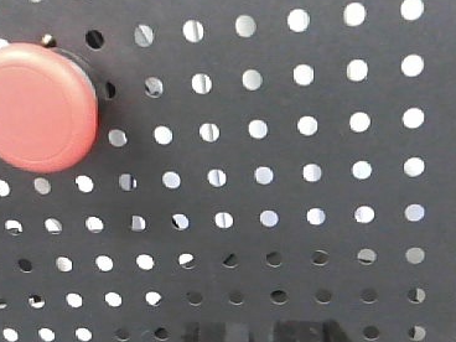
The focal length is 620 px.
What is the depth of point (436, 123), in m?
0.188
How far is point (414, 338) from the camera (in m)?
0.221
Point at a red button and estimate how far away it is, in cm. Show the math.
Pixel: (32, 102)
Edges: (31, 45), (31, 170)
Apparent span = 170 - 45 = 125 px
True span ~ 3.8 cm
Depth = focal length * true span / apparent span = 620 * 3.8 / 125 = 18.8 cm
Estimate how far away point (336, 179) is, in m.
0.201
